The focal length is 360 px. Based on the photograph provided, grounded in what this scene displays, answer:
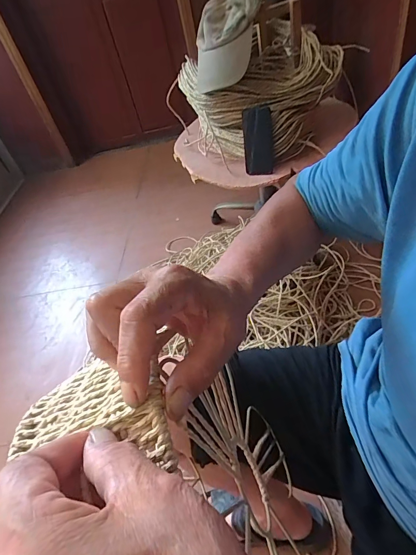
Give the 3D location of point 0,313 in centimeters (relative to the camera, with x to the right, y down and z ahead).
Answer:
(-79.0, 13.7, 135.1)

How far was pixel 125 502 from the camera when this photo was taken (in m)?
0.144

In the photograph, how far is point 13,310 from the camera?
135.6 cm

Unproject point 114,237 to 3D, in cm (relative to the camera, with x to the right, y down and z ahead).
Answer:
(-42.8, -18.1, 162.8)

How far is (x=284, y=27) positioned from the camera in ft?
3.281

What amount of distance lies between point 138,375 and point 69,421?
7.4 centimetres

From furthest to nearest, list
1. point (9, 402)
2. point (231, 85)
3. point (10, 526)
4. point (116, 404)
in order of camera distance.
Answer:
point (9, 402)
point (231, 85)
point (116, 404)
point (10, 526)

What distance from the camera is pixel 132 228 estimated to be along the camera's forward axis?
1.676 meters

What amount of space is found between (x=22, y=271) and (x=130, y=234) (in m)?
0.481

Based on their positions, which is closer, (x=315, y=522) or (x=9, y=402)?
(x=315, y=522)

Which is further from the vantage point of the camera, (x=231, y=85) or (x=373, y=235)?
(x=231, y=85)

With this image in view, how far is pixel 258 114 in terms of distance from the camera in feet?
3.032

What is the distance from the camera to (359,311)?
102.9 centimetres

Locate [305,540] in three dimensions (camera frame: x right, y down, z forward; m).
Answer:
(0.185, 0.500, 0.675)

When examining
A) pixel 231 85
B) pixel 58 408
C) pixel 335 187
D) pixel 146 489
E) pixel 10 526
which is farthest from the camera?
pixel 231 85

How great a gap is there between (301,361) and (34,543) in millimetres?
445

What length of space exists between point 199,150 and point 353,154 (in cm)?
77.9

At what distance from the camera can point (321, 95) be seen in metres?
0.914

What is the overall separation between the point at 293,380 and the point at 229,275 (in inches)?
9.54

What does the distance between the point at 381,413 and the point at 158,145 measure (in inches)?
82.59

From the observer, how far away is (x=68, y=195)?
1904mm

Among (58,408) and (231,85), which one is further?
(231,85)

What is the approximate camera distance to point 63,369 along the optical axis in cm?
114.7
